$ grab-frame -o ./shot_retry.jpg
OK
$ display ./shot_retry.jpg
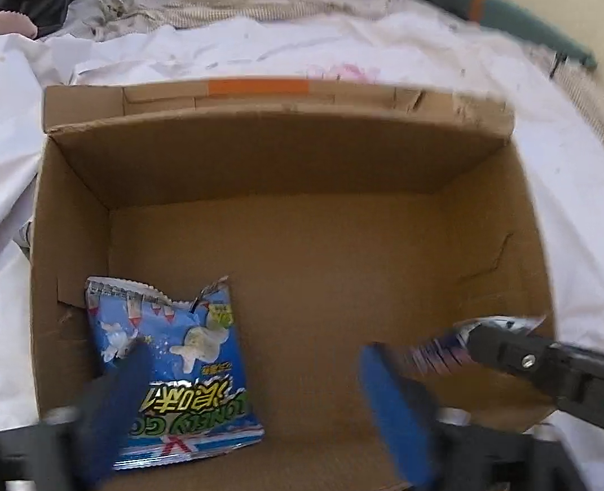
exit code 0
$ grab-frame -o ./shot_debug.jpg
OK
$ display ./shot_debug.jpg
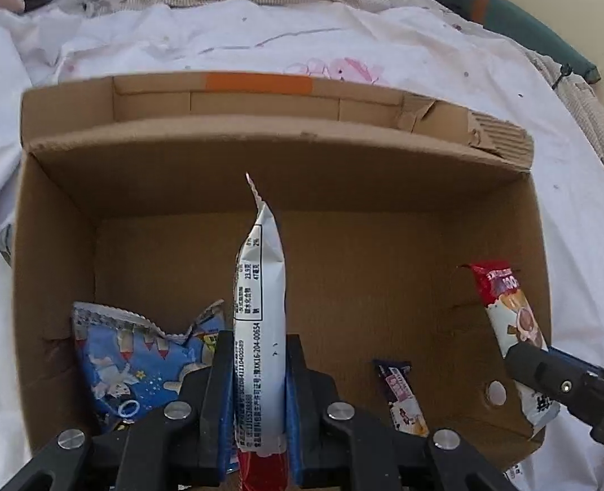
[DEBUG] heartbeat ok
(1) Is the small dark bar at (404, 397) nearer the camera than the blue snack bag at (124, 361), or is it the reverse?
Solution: the blue snack bag
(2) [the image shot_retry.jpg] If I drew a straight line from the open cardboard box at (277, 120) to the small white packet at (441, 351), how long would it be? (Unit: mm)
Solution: approx. 162 millimetres
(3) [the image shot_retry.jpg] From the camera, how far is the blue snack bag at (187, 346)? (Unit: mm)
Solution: approx. 170 millimetres
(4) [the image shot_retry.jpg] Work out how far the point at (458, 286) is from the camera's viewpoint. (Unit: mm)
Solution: approx. 267 millimetres
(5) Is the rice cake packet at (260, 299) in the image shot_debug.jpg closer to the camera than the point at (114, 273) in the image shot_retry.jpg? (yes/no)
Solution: yes
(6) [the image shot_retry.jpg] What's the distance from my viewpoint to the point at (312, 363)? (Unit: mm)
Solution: approx. 226 millimetres
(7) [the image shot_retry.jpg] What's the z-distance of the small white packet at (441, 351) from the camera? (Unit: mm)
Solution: approx. 195 millimetres
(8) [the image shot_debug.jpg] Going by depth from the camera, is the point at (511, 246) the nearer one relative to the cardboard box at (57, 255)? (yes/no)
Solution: no
